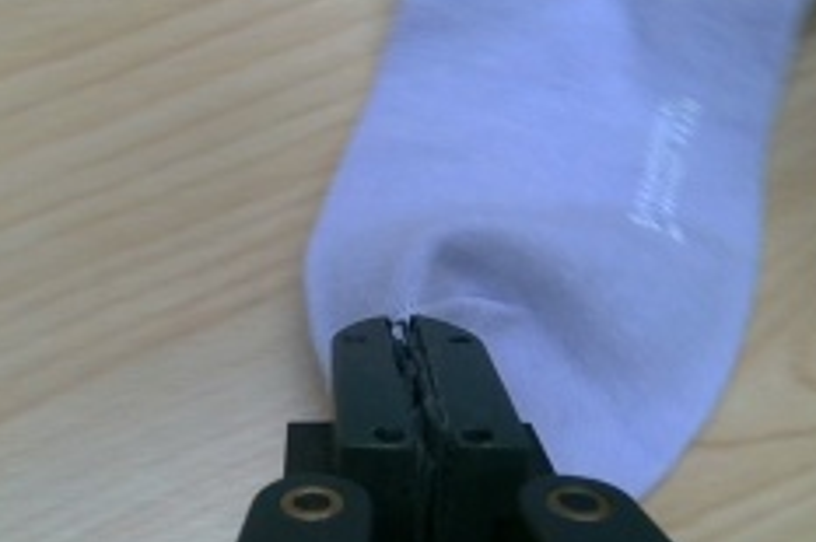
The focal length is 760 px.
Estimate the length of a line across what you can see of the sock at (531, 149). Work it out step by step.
Physical size ~ 7.9 cm
Opposite edges: (370, 105), (759, 211)
Size in the image = sqrt((759 - 370)**2 + (211 - 105)**2) = 403 px
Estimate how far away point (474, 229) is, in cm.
12.1
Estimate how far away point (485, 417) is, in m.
0.08
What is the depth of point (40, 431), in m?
0.13
